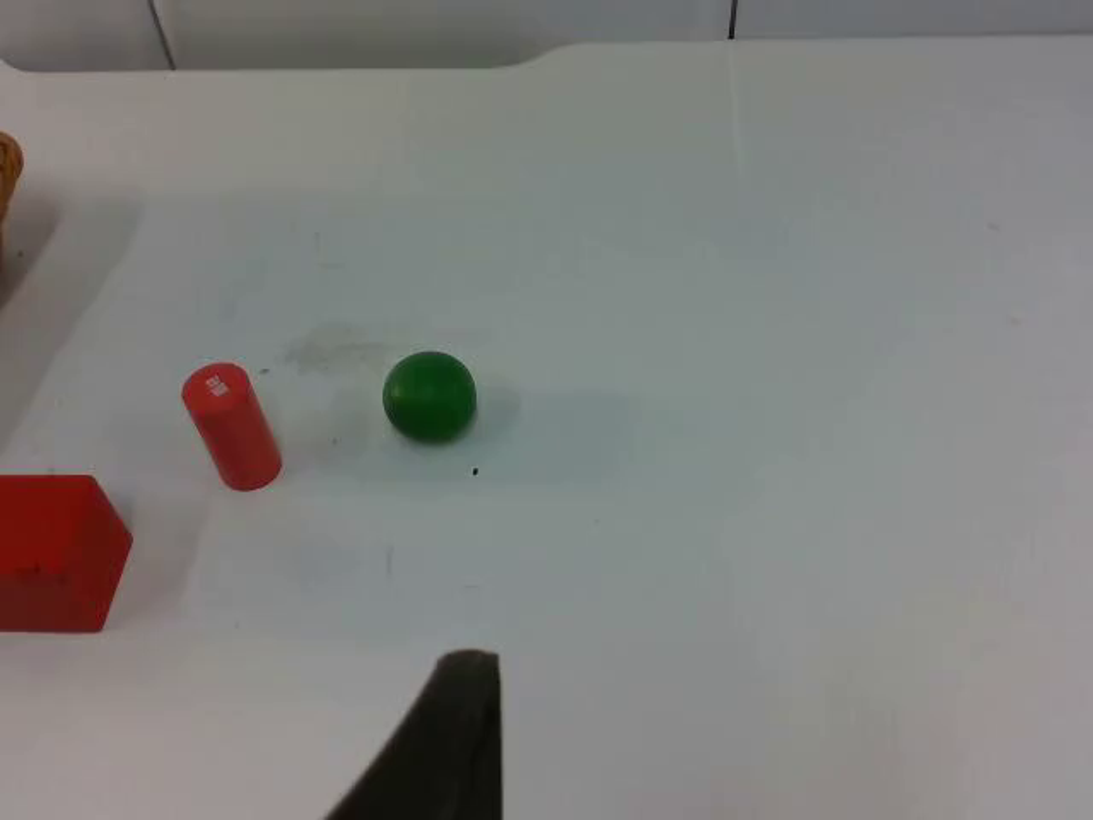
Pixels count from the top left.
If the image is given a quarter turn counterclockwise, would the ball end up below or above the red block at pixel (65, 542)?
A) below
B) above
B
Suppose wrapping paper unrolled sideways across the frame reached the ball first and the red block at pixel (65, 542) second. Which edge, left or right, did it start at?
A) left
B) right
B
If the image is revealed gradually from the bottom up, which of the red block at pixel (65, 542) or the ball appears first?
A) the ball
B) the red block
B
